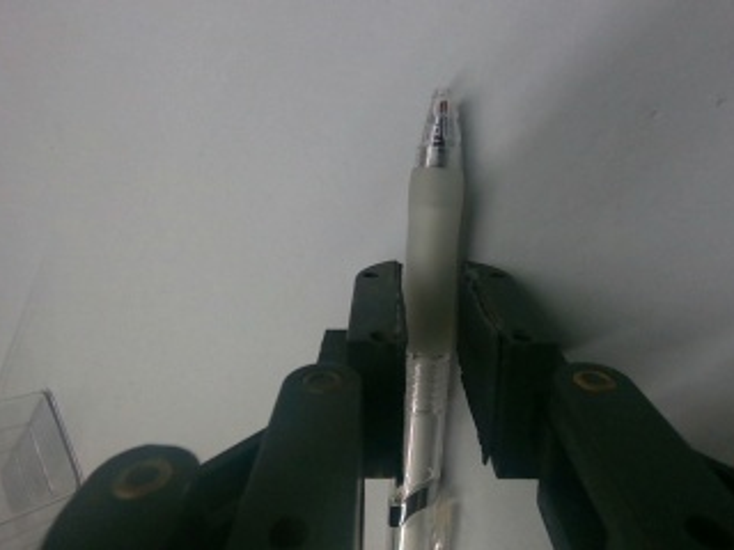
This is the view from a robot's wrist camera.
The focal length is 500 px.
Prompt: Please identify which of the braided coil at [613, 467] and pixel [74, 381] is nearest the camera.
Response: Not in the image

Prompt: What's the distance to the pen at [432, 248] from the camera position? I need it in inches. A rough figure will do.
Response: ~3 inches

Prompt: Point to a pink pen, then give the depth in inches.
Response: No pink pen in view

Prompt: camera to pixel [81, 289] distance pls
I need it in inches. A rough figure will do.
Response: ~9 inches

Prompt: Would you say pixel [478, 448] or pixel [228, 239] is farther from the camera?
Response: Pixel [228, 239]

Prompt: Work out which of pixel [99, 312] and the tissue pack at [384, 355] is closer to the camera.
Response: Can't see any tissue pack

